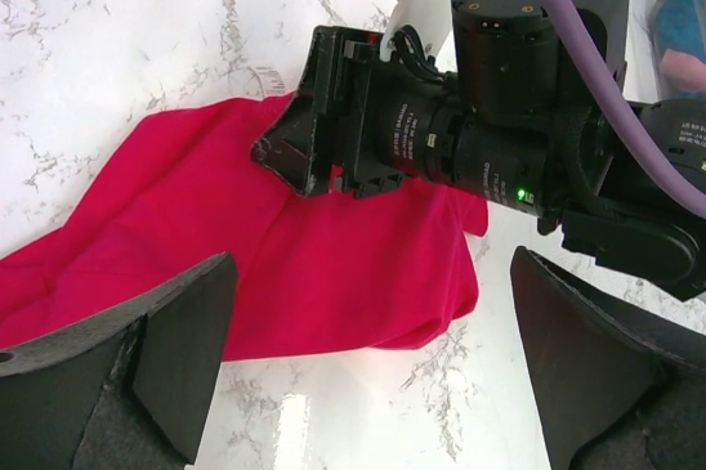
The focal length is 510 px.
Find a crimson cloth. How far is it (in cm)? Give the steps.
Location: (342, 273)
Opposite edges: (51, 232), (485, 222)
Size in pixels = √((485 - 51)² + (232 - 222)²) = 434 px
Real size ≈ 34.2 cm
Distance = focal length × real size / size in pixels = 510 × 34.2 / 434 = 40.2 cm
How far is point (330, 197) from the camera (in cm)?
38.8
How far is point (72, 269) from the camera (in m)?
0.29
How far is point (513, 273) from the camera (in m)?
0.15
